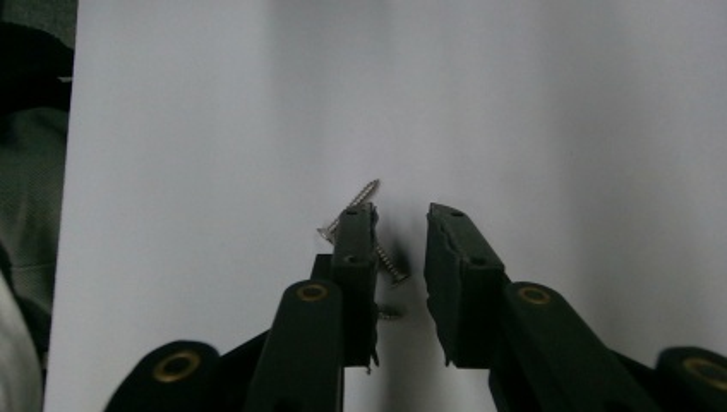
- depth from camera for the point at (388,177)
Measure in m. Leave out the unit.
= 0.116
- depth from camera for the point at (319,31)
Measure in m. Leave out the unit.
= 0.128
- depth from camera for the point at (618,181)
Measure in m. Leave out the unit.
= 0.112
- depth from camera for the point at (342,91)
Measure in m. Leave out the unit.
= 0.123
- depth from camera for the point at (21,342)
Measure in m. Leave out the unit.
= 0.201
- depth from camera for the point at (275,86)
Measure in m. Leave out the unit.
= 0.125
